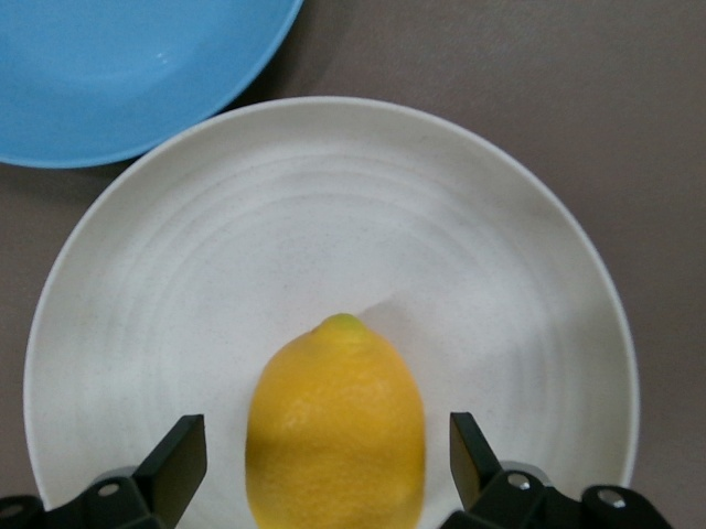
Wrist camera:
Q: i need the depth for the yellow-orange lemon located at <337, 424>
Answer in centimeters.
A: roughly 12.6 centimeters
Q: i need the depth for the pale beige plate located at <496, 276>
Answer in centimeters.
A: roughly 16.8 centimeters
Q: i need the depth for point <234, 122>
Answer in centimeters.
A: roughly 14.5 centimeters
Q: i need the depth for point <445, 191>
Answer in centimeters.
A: roughly 16.2 centimeters
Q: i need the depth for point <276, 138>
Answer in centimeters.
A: roughly 15.4 centimeters
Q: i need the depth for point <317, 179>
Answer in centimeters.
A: roughly 16.7 centimeters
